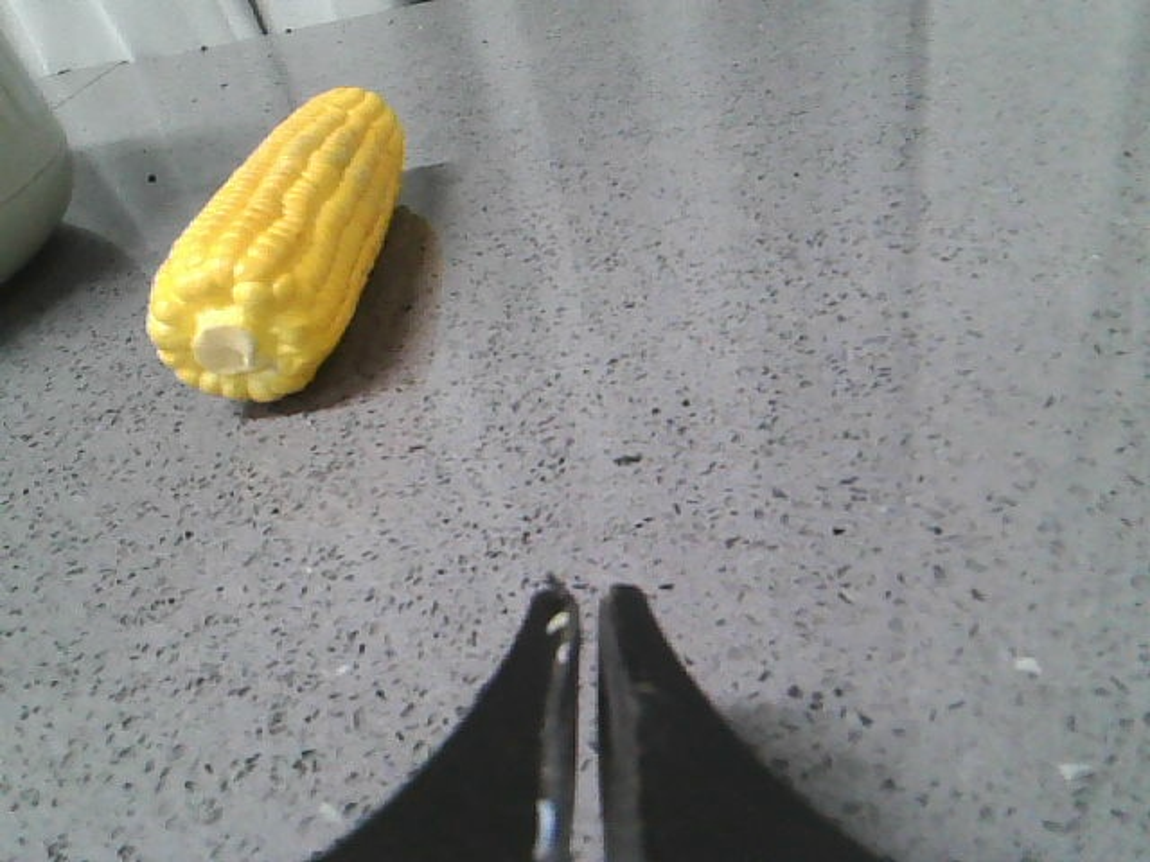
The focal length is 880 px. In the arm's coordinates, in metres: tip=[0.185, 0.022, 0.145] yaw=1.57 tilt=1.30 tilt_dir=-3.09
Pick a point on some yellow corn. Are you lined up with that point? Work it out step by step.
Yellow corn: at (257, 288)
Where the gripper would land if lowered straight down: (638, 796)
Gap right in the image ~ -0.077 m
Gap up in the image ~ 0.119 m
Image right, in the arm's axes = (cos(yaw), sin(yaw)) = (cos(1.57), sin(1.57)) = (0.001, 1.000)
Image up, in the arm's axes = (-sin(yaw), cos(yaw)) = (-1.000, 0.001)
Move = gap right * image right + gap up * image up = -0.077 * (0.001, 1.000) + 0.119 * (-1.000, 0.001) = (-0.119, -0.077) m
Goal = tip + move = (0.185, 0.022) + (-0.119, -0.077) = (0.066, -0.055) m
Length of the move = sqrt((-0.119)**2 + (-0.077)**2) = 0.142 m
Lined up (within 0.02 m)? 0.142 >= 0.02, so no
